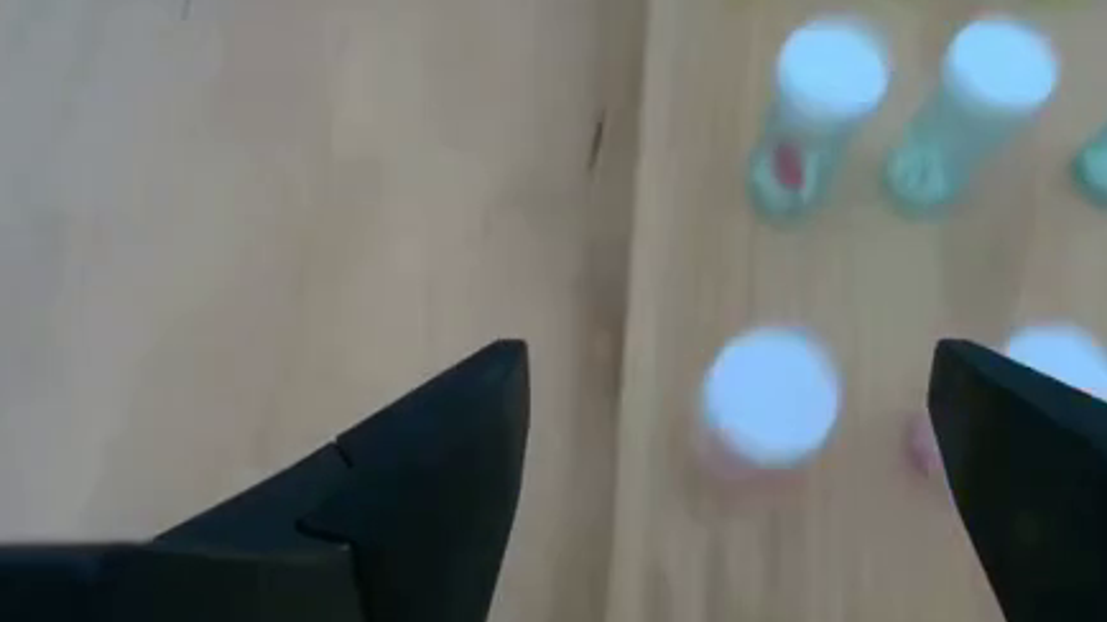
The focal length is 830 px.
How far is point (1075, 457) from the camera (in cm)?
7.6
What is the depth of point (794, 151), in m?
0.220
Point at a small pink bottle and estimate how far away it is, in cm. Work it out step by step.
Position in the image: (771, 396)
Edge pixels: (702, 405), (837, 405)
Size in pixels = 837 - 702 = 135 px
True size ~ 2.7 cm
Depth = focal length * true size / size in pixels = 830 * 2.7 / 135 = 16.6 cm
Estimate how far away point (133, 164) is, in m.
0.295
